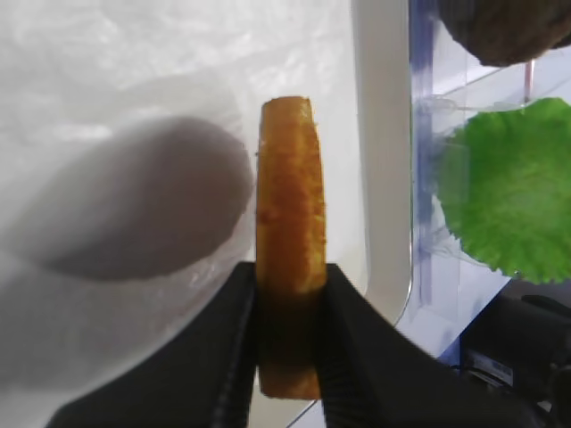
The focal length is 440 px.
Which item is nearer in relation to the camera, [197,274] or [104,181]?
[104,181]

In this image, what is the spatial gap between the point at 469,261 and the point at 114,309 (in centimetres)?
23.0

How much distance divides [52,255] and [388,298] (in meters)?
0.20

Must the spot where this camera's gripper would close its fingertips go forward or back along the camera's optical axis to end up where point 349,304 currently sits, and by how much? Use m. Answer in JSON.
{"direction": "back", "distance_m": 0.029}

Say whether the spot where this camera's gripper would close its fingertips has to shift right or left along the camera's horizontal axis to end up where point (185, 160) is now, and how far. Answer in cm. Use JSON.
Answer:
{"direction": "left", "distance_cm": 4.1}

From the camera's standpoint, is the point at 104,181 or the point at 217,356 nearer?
the point at 217,356

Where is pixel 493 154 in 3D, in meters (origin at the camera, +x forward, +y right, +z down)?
(0.275, 0.129, -0.024)

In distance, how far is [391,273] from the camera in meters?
0.27

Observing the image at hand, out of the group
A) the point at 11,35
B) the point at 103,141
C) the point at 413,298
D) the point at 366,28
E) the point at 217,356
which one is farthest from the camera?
the point at 413,298

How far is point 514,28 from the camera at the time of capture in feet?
0.70

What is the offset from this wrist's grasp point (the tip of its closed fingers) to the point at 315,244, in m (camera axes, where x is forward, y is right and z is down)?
(-0.019, 0.006, -0.016)

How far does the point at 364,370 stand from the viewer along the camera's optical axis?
67mm

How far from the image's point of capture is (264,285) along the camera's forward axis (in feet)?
0.34

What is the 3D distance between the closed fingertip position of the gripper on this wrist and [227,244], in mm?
81

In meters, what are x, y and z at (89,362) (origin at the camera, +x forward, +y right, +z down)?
(0.165, -0.074, 0.063)

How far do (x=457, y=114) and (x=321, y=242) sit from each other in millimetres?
209

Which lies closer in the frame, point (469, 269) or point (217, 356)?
point (217, 356)

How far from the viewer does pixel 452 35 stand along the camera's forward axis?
0.25 m

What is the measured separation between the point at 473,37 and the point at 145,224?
196 mm

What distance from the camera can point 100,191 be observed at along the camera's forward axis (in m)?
0.15

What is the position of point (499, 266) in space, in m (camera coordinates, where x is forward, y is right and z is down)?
(0.288, 0.139, 0.047)

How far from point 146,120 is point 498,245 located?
23.7cm

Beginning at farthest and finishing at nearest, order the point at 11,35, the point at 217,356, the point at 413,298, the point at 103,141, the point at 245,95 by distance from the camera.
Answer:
the point at 413,298 > the point at 245,95 > the point at 103,141 > the point at 11,35 > the point at 217,356

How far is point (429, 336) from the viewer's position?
37.0cm

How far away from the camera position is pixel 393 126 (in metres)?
0.23

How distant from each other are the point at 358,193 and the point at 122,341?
14.5cm

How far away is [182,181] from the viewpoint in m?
0.17
